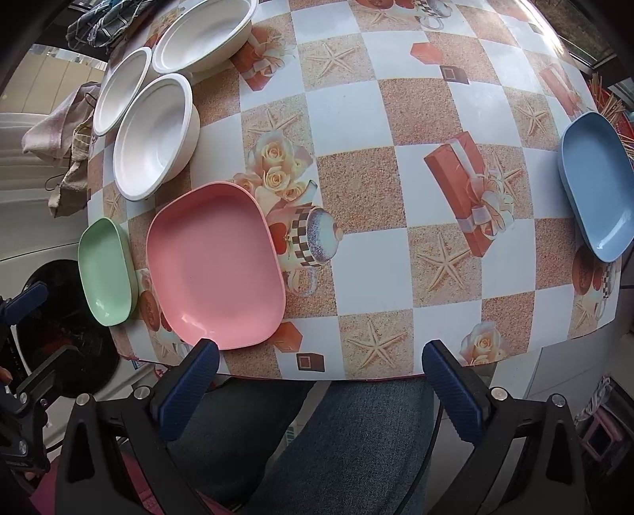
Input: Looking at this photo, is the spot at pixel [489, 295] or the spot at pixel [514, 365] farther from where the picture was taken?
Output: The spot at pixel [514, 365]
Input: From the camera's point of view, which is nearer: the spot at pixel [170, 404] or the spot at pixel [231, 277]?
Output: The spot at pixel [170, 404]
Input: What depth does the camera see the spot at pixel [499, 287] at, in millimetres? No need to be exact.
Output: 185 mm
